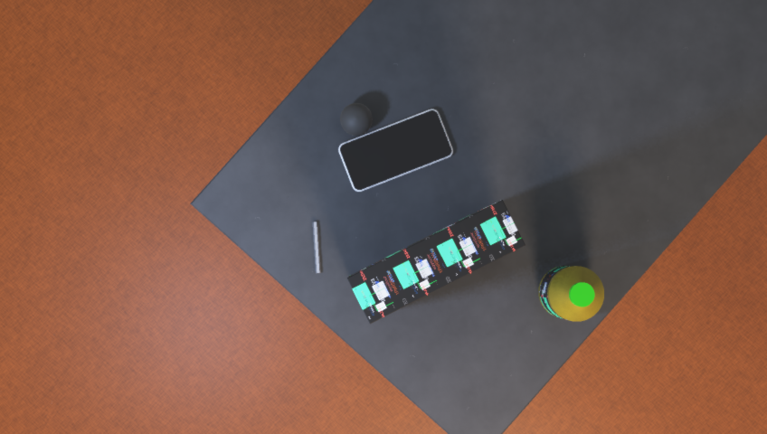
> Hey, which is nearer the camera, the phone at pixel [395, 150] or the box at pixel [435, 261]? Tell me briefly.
Closer: the box
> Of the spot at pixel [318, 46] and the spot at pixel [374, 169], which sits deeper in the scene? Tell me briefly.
the spot at pixel [318, 46]
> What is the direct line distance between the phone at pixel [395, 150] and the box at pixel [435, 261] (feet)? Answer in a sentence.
My estimate is 1.0 ft.
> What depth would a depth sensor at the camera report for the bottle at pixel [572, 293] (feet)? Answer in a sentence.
Its depth is about 6.0 ft.
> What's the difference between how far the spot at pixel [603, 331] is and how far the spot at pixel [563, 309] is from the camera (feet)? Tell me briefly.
3.5 ft more distance.
